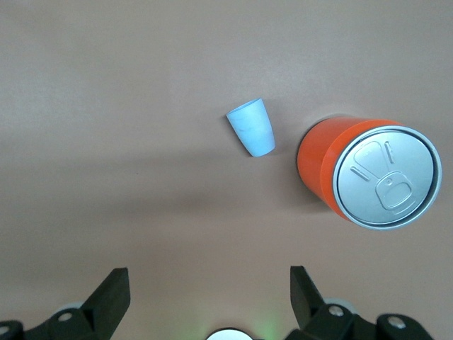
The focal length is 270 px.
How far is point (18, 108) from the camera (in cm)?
59.8
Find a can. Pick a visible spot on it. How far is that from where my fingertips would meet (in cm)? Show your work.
Where the fingertips would meet: pixel (210, 270), depth ≈ 16.4 cm
Can: pixel (373, 169), depth ≈ 40.7 cm
Ahead = object depth - fingertip depth = 40.7 - 16.4 = 24.3 cm
Right of the fingertips ≈ 22.8 cm
Down from the fingertips ≈ -6.2 cm
Total distance = sqrt(ahead^2 + right^2 + down^2) = sqrt(24.3^2 + 22.8^2 + (-6.2)^2) = 33.9 cm
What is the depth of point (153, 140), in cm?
60.7
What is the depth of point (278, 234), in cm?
65.1
